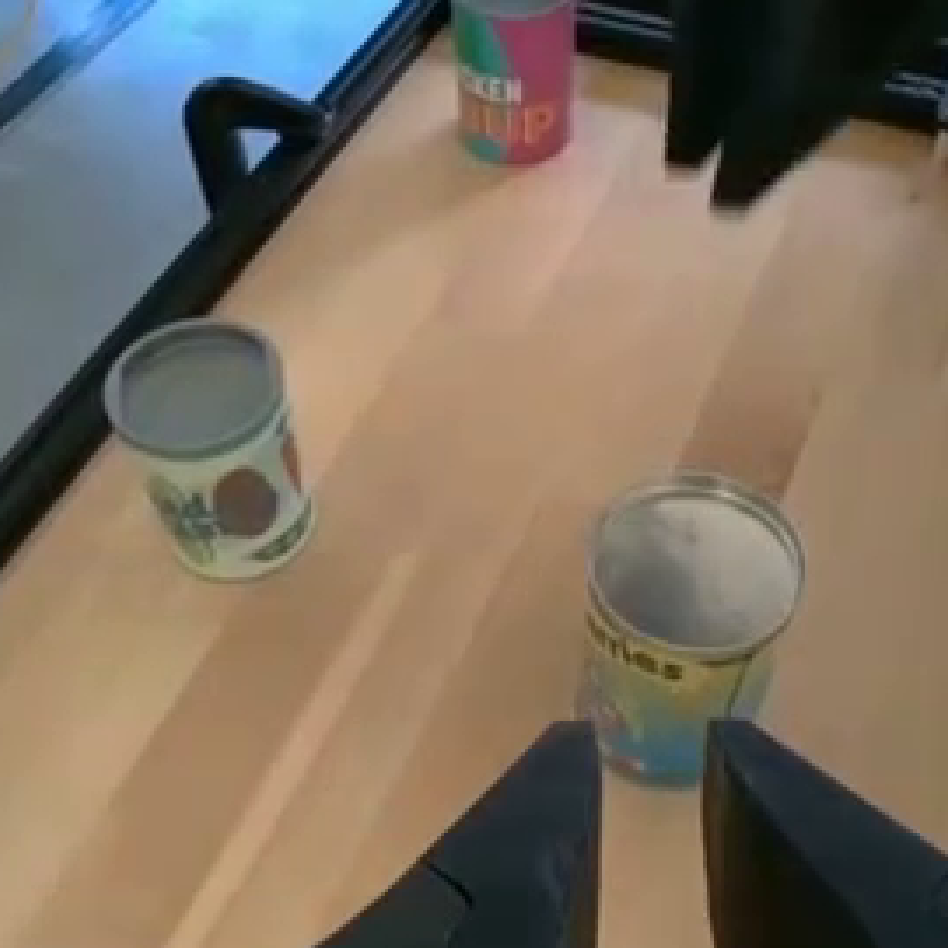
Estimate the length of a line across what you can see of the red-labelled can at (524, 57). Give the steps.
Actual size ≈ 6.1 cm
Opposite edges: (456, 57), (575, 57)
Size in pixels = 575 − 456 = 119 px
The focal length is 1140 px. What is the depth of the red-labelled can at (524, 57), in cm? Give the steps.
Distance from the camera = focal length × actual size / size in pixels = 1140 × 6.1 / 119 = 58.4 cm
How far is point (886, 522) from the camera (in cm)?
48.2
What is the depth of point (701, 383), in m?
0.528
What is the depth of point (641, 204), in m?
0.602
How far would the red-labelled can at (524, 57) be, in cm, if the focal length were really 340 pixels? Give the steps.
Distance from the camera = focal length × actual size / size in pixels = 340 × 6.1 / 119 = 17.4 cm
